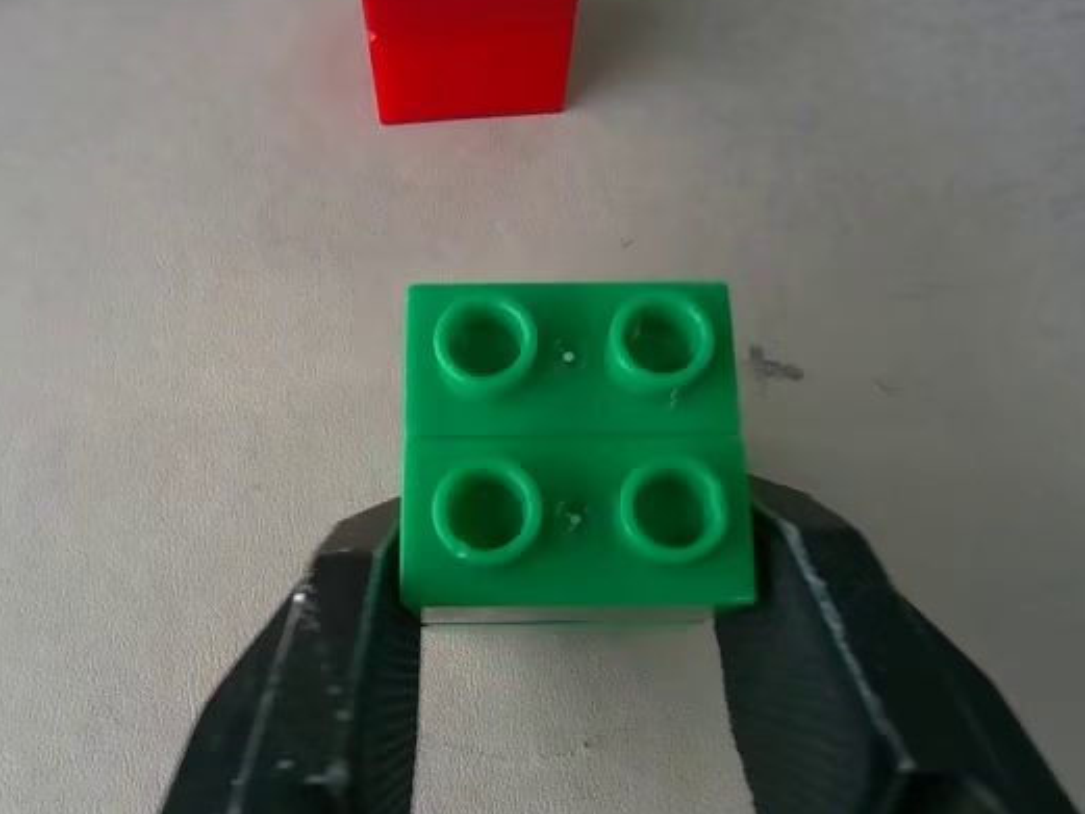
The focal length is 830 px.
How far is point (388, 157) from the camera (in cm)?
13.7
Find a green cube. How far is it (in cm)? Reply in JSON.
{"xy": [571, 438], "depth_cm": 8.3}
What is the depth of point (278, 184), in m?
0.136
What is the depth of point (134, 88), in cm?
14.2
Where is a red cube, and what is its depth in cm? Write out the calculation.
Pixel: (463, 40)
Opposite edges: (369, 47), (573, 47)
Span in pixels = 573 - 369 = 204 px
Actual span ~ 3.2 cm
Depth = focal length * actual span / span in pixels = 830 * 3.2 / 204 = 13.0 cm
